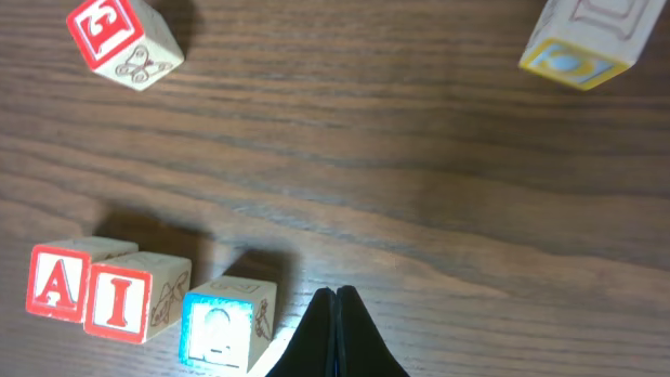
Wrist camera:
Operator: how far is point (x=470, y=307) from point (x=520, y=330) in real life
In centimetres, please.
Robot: 2.2
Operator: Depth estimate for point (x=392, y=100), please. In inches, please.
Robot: 6.2
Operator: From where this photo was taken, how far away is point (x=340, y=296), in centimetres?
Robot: 8.6
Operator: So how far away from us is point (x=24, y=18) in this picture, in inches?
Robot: 7.5
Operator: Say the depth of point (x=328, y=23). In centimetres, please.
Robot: 16.3
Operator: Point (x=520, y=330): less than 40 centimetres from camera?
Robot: yes
